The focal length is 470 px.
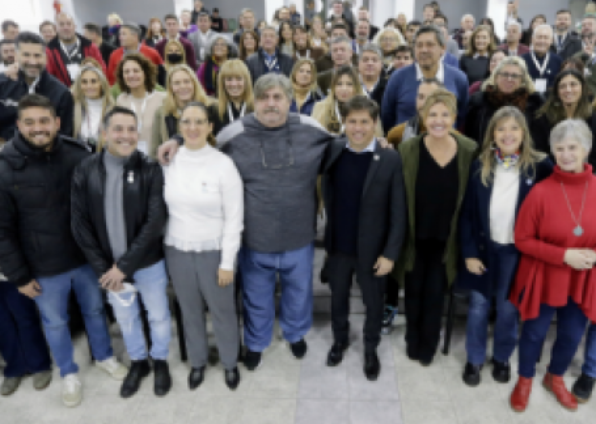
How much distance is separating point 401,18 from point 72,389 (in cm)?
756

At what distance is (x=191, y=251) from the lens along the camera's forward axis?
101 inches

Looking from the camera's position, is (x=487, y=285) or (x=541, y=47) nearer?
(x=487, y=285)

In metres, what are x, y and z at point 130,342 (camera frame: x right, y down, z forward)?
(-0.98, 0.77, 2.86)

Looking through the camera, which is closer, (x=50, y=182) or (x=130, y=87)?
(x=50, y=182)

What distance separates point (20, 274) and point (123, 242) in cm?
53

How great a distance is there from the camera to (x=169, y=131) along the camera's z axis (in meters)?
3.35

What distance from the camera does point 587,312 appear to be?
7.51 ft

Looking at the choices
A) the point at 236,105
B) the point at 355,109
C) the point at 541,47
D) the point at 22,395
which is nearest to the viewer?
the point at 355,109

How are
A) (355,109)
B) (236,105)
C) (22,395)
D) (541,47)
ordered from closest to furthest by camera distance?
(355,109) → (22,395) → (236,105) → (541,47)

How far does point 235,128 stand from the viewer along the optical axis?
2613 millimetres

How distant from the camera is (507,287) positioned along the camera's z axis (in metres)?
2.51

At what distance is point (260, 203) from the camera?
2574 millimetres

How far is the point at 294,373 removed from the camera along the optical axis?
2956mm

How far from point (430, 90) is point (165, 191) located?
167 cm

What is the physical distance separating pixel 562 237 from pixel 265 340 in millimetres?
1802

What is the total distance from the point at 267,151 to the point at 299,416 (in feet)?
4.86

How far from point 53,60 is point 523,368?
17.2ft

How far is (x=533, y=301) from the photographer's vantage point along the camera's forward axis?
2.34 metres

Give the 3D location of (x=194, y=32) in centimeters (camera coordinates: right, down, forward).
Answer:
(-163, -288, 753)

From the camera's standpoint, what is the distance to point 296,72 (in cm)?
381

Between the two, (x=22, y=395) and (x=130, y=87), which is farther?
(x=130, y=87)

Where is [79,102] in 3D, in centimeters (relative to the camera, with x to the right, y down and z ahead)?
(-163, -82, 360)
